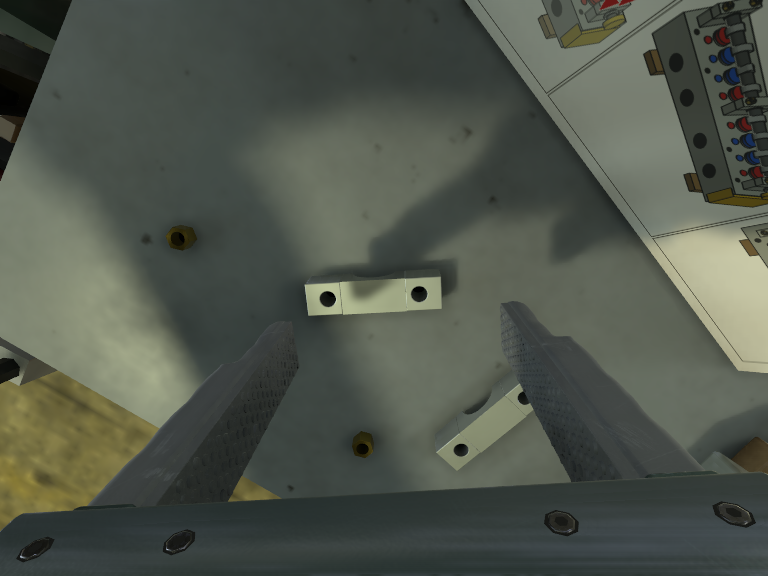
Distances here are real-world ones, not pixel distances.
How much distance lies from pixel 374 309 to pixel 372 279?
0.71 inches

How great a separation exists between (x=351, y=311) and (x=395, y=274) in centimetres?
3.5

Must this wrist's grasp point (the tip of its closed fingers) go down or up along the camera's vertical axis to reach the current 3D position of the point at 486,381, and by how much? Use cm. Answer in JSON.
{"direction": "down", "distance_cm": 4.0}

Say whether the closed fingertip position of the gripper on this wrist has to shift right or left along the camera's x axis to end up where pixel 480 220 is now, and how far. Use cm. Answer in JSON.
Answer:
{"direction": "right", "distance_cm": 5.2}

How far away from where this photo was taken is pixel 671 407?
0.29 m

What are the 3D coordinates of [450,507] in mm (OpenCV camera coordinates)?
(11, 35, 70)

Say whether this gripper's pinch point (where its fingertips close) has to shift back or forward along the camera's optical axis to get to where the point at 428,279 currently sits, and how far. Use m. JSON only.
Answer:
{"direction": "forward", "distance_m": 0.047}

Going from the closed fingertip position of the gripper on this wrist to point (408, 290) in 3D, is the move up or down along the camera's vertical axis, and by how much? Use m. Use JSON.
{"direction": "up", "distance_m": 0.021}

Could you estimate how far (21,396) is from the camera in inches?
52.59

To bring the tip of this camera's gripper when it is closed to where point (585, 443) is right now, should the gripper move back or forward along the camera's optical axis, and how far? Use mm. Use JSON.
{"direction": "back", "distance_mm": 102}

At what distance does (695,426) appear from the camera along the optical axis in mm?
293

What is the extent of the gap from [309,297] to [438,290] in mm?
76

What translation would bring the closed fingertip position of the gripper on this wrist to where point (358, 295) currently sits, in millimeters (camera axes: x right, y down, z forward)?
(-21, -18, 51)

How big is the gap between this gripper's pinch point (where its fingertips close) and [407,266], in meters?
0.07

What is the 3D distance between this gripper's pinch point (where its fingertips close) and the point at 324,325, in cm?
9.1

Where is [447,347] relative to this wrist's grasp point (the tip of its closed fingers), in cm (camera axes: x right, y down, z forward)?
(3.5, 1.6, 7.9)

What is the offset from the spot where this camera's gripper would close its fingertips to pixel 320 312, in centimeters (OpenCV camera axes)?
(-4.4, -0.8, 5.5)

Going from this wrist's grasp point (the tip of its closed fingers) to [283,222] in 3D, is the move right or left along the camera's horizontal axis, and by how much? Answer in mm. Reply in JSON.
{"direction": "left", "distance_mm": 68}

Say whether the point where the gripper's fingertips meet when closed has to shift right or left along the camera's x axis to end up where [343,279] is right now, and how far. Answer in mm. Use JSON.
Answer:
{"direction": "left", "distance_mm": 30}

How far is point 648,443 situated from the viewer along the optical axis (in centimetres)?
9.5
